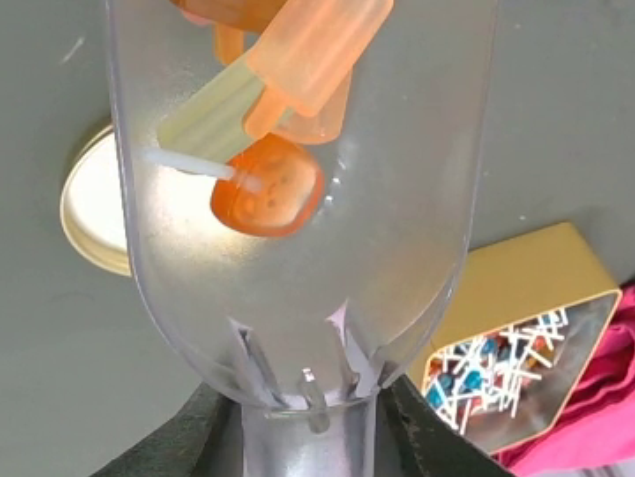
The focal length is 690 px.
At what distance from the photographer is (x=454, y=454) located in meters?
0.093

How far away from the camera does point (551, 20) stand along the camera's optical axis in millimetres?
273

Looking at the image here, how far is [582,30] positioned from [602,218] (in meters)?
0.147

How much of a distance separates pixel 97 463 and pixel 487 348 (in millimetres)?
252

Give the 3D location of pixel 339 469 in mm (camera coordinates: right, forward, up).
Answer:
(4, 121, -41)

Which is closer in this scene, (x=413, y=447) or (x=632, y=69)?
(x=413, y=447)

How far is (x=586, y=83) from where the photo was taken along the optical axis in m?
0.307

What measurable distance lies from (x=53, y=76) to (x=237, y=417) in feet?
0.502

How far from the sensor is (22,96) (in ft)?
0.733

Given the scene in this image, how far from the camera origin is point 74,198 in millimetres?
257

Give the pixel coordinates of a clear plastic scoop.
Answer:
[411,205]

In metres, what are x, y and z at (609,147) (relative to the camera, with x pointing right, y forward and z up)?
(0.148, 0.349, 0.046)

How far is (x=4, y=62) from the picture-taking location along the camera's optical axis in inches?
8.40

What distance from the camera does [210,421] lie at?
104mm

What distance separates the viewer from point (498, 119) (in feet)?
1.003

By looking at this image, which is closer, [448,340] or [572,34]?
[572,34]

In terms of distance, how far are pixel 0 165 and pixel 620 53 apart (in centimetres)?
25.2

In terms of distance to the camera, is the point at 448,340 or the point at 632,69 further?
the point at 448,340
